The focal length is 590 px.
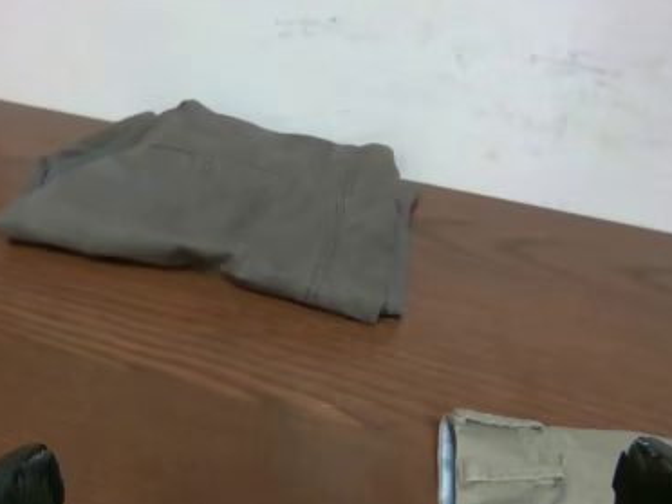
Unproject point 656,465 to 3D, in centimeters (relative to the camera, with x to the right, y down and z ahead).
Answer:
(4.7, 3.1, 8.4)

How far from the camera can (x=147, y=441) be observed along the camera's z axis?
0.969 feet

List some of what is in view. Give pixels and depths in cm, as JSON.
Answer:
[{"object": "khaki shorts", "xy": [553, 488], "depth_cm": 26.7}]

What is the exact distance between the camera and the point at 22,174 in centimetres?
52.5

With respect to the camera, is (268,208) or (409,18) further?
(409,18)

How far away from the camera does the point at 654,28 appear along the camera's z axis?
49.5cm

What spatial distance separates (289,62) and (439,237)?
227 mm

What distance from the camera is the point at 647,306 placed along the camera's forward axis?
1.505 feet

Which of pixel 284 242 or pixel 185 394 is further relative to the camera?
pixel 284 242

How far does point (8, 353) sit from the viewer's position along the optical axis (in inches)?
13.25

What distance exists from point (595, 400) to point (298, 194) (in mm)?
268

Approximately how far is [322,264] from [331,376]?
0.312 feet

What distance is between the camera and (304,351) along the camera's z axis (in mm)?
368

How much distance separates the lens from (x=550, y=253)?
0.512 m

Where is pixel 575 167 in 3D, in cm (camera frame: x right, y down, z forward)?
(23.0, -8.2, 56.3)

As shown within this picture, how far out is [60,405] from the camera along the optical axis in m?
0.309

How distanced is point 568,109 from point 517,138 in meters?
0.051

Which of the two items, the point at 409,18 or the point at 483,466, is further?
the point at 409,18
